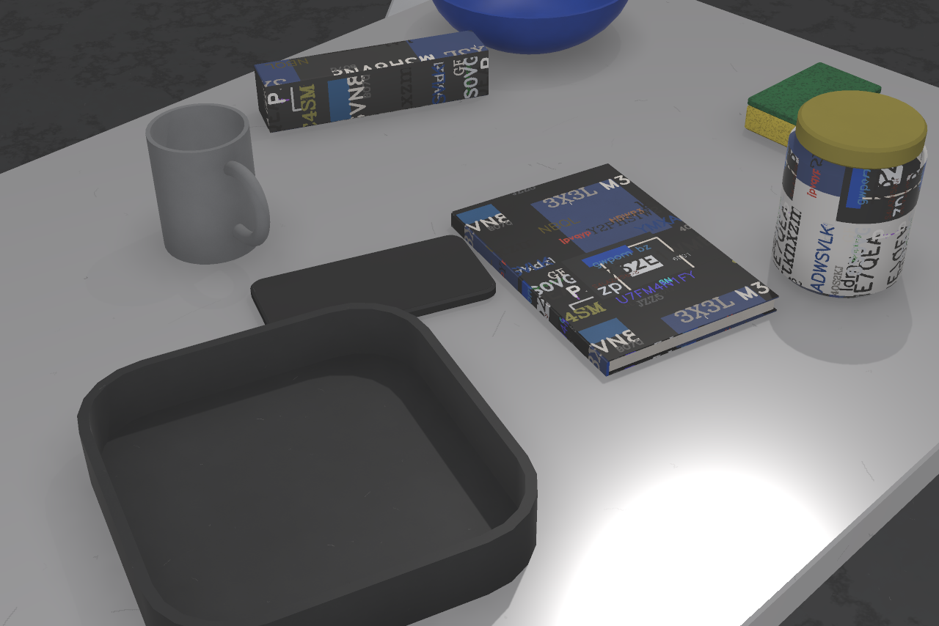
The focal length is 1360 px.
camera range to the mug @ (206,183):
889 millimetres
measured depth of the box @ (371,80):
1076 millimetres
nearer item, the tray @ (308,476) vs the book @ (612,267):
the tray
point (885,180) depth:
830 millimetres
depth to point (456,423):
787 millimetres
